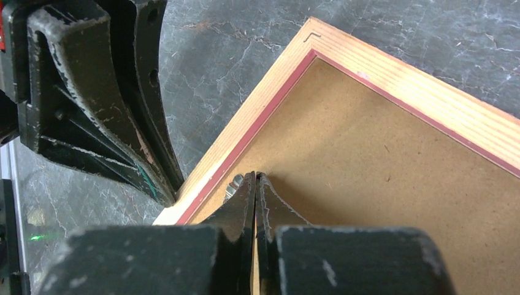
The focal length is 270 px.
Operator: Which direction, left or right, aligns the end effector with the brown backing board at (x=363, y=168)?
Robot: right
